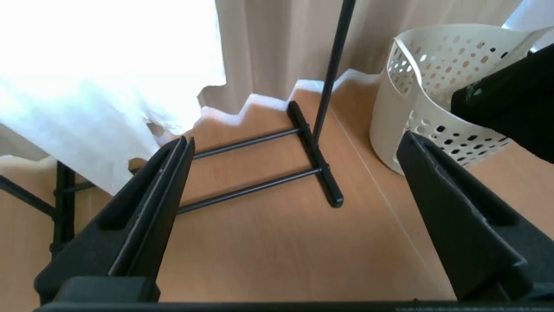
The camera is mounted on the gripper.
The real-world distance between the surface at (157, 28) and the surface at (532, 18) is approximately 53.5 inches.
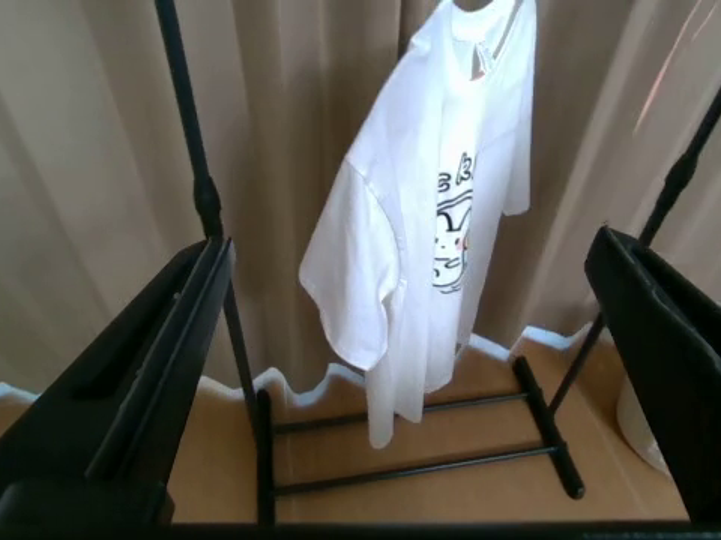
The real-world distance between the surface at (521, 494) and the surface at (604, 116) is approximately 35.2 inches.
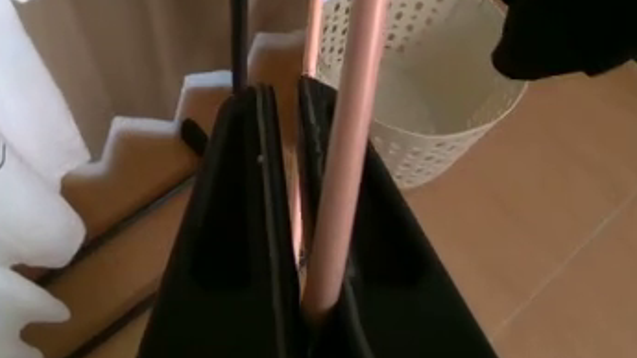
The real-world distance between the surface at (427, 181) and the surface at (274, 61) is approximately 17.9 inches.
